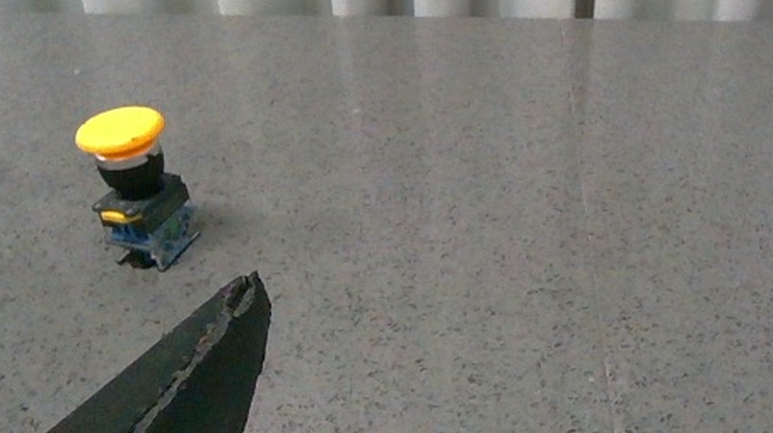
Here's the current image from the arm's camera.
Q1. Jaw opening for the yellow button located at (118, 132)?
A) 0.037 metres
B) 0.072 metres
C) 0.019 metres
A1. A

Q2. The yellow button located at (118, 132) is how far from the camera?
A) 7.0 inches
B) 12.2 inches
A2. B

